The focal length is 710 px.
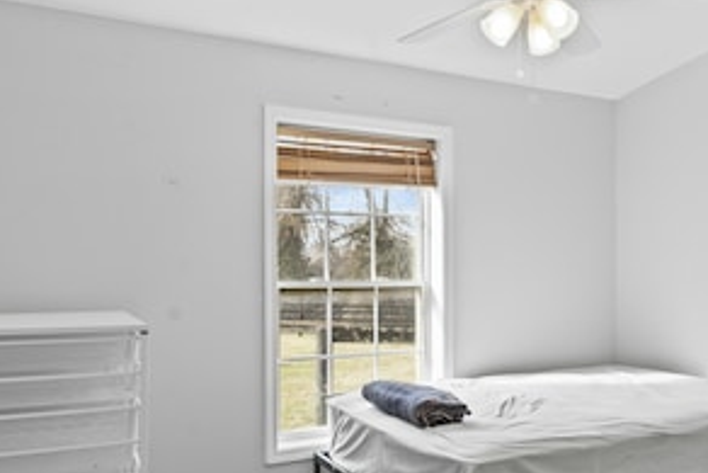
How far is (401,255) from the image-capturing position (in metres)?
4.13

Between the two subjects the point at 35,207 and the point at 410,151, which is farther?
the point at 410,151

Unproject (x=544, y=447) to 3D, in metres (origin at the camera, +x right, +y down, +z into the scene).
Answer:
(0.69, 0.76, 2.44)

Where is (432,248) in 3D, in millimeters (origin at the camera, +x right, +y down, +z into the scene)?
(475, 78, 4138)

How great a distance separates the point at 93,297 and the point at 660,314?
3.22 m

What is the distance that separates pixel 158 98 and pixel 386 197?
1303 mm

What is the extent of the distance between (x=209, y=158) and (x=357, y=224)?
0.89 metres

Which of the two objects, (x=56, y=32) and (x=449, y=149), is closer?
(x=56, y=32)

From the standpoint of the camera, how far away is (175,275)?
11.4 ft

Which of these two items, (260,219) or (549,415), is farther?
(260,219)

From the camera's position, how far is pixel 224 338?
3.53m

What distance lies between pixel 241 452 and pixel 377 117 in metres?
1.88

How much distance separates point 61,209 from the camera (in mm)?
3295

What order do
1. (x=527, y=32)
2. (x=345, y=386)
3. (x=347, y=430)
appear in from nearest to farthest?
(x=527, y=32) → (x=347, y=430) → (x=345, y=386)

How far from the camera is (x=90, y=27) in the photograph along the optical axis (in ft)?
11.2

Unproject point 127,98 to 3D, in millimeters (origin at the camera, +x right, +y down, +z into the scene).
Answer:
(-998, -610, 3448)

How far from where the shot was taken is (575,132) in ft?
15.0

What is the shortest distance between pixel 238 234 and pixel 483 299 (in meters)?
1.50

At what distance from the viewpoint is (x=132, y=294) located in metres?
3.38

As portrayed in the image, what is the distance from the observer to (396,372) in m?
4.05

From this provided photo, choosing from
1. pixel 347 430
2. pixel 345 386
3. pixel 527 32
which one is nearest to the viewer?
pixel 527 32

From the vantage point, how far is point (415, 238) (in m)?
4.16

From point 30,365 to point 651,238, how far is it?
3.54 m
